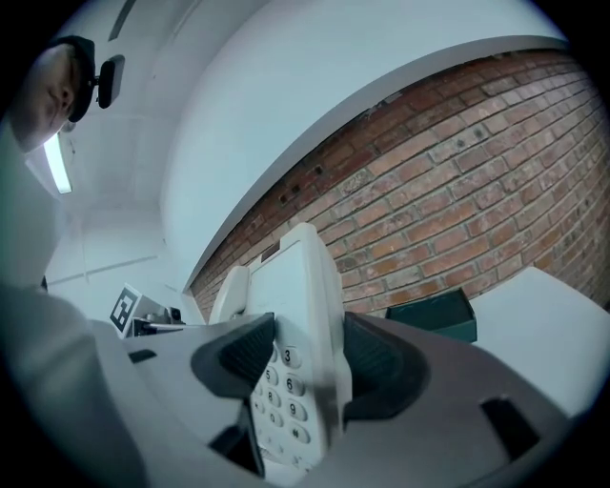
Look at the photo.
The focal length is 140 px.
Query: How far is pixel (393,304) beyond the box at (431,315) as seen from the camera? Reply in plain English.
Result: From the viewpoint, pixel (393,304) is farther than the box at (431,315) by approximately 5.6 inches.
